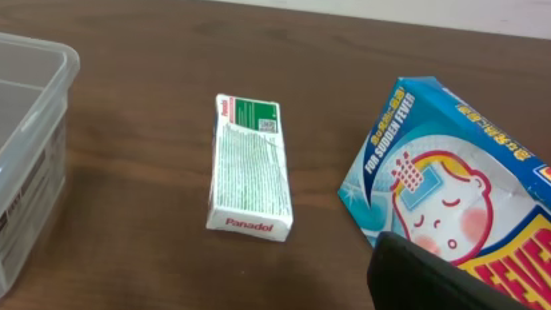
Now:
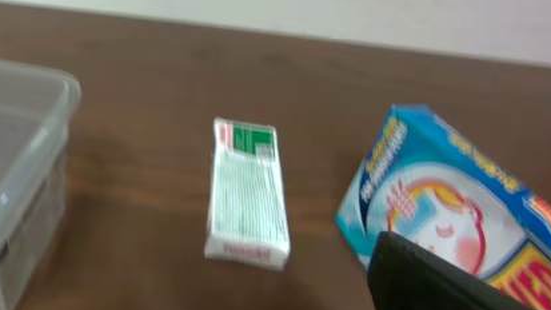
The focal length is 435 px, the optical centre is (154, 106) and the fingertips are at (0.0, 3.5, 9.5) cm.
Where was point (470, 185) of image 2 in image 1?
[478, 156]
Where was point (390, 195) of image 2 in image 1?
[395, 168]
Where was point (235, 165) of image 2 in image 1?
[238, 138]
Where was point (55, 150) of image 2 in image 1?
[54, 121]
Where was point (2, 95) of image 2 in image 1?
[0, 67]
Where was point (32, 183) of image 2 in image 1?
[30, 155]
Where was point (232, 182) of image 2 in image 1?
[235, 156]
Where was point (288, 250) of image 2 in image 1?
[291, 224]
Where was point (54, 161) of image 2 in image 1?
[53, 132]
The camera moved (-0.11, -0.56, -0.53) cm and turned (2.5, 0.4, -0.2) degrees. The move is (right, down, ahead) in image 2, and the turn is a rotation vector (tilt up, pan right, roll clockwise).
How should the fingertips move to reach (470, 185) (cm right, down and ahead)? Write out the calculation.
In image 1: (478, 156)
Lens distortion: small
Corrected for the turn = (478, 156) rotated by (-2.5, -0.4, 0.2) degrees = (475, 176)
Disparity in y = 176 - 185 = -9 px, too small to triangulate
Depth by eye ~ 21.3 cm
Right of the camera ~ 15.7 cm
Down from the camera ~ 3.9 cm
Offset = (right, down, depth) - fingertips = (15.7, 3.9, 21.3) - (0.0, 3.5, 9.5) = (15.7, 0.4, 11.8) cm
If I closed now, would that point be between the fingertips? no
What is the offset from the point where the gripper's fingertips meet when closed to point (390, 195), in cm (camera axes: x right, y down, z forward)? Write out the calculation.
In image 1: (395, 168)
Lens distortion: small
Corrected for the turn = (395, 168) rotated by (-2.5, -0.4, 0.2) degrees = (393, 188)
Disparity in y = 188 - 195 = -7 px, too small to triangulate
Depth by eye ~ 25.9 cm
Right of the camera ~ 14.2 cm
Down from the camera ~ 5.4 cm
Offset = (right, down, depth) - fingertips = (14.2, 5.4, 25.9) - (0.0, 3.5, 9.5) = (14.2, 1.9, 16.4) cm
If I closed now, would that point be between the fingertips? no
